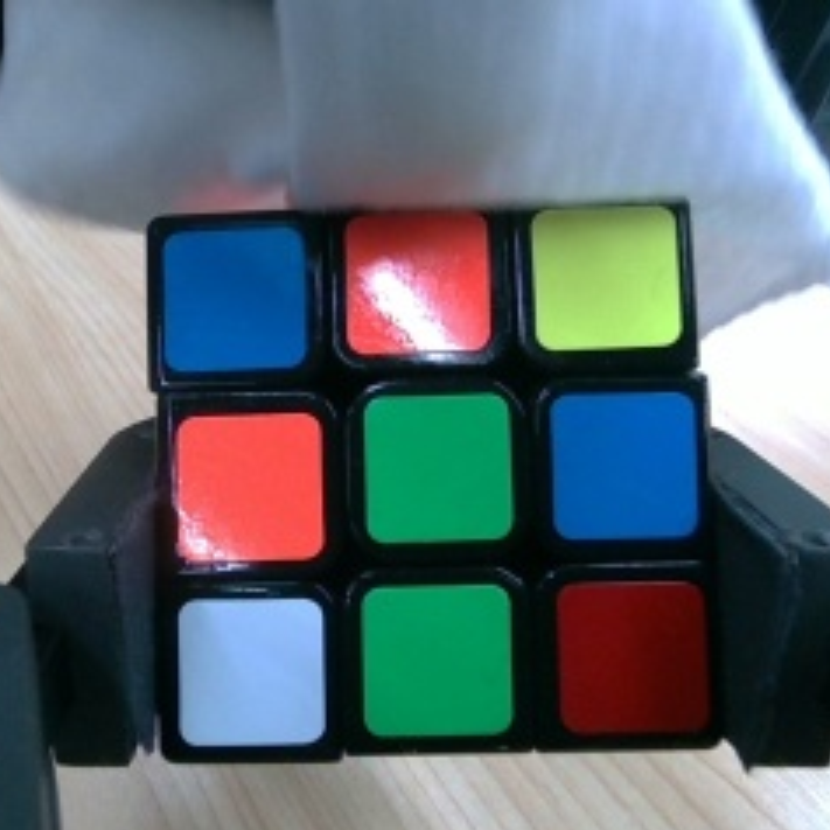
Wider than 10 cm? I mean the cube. No.
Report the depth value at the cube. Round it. It's 8 cm away.
